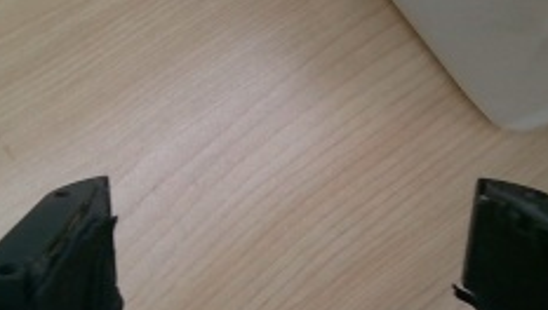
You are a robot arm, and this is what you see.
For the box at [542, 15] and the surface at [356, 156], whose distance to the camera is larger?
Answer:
My answer is the surface at [356, 156].
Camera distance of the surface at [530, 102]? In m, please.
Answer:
Roughly 0.193 m.
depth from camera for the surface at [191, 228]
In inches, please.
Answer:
Around 8.2 in.
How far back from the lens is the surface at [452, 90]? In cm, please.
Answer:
The camera is 22.9 cm from the surface at [452, 90].
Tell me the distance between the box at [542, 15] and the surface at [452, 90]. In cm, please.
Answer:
Estimated: 6.8 cm.
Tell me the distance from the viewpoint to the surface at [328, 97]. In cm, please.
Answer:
Somewhere near 22.5 cm.
